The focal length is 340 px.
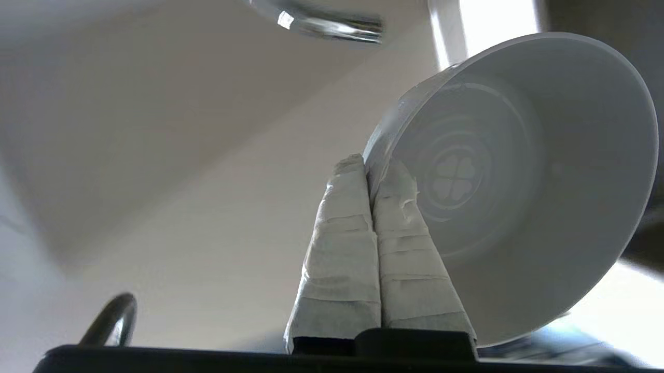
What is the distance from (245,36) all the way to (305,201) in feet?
0.93

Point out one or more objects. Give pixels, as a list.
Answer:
- faucet spout [321,23]
- white bowl [518,187]

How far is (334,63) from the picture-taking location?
21.17 inches

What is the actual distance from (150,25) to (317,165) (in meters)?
0.35

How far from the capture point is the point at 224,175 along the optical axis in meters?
0.58

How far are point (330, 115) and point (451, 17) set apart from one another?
23.7cm

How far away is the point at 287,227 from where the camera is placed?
587mm

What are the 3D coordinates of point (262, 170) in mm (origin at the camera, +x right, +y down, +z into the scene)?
(-120, -30, 568)

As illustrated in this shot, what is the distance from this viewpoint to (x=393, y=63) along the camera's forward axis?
55.0cm

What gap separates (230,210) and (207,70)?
0.24 meters

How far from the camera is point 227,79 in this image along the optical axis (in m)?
0.54

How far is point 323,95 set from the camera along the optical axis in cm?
54.6

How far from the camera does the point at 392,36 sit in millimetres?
541

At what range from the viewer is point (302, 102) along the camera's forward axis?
54.4cm

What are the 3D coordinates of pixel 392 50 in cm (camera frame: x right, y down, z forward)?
(9.9, -22.7, 54.6)
